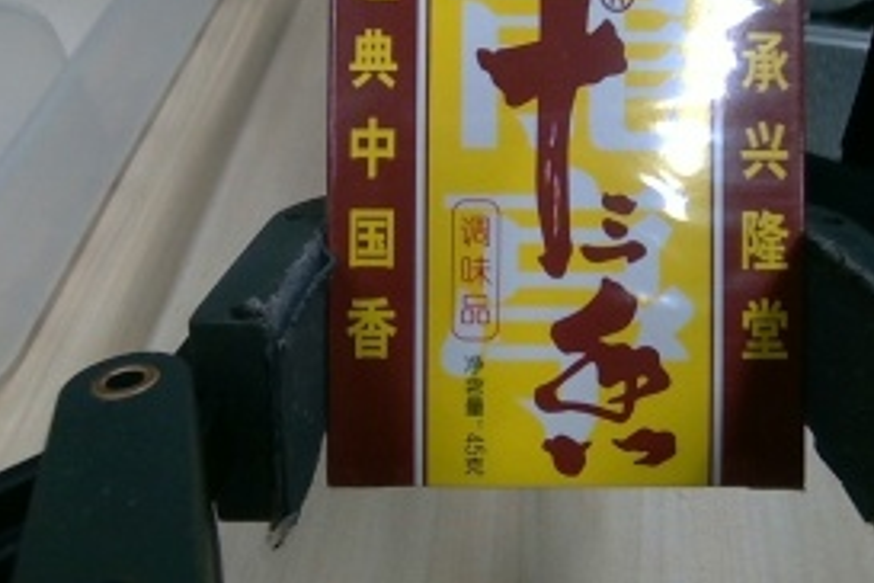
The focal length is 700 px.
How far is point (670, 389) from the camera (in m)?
0.085
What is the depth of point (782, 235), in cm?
8.6
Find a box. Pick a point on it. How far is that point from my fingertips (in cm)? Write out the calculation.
Where the fingertips would meet: at (552, 248), depth ≈ 11.4 cm
Box: at (565, 174), depth ≈ 8.7 cm
Ahead = object depth − fingertip depth = 8.7 − 11.4 = -2.7 cm
Right of the fingertips ≈ -0.1 cm
Down from the fingertips ≈ -1.1 cm
Distance = √(ahead² + right² + down²) = √((-2.7)² + (-0.1)² + (-1.1)²) = 2.9 cm
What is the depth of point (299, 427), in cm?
7.5
